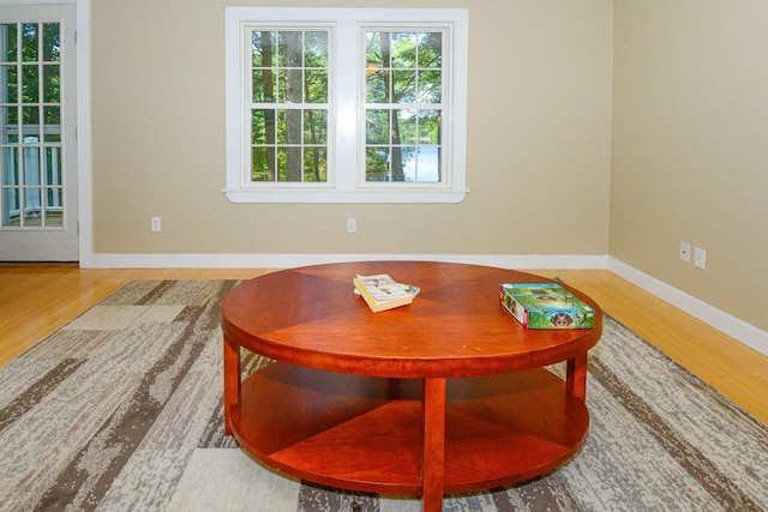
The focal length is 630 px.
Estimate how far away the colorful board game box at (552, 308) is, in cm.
168.7
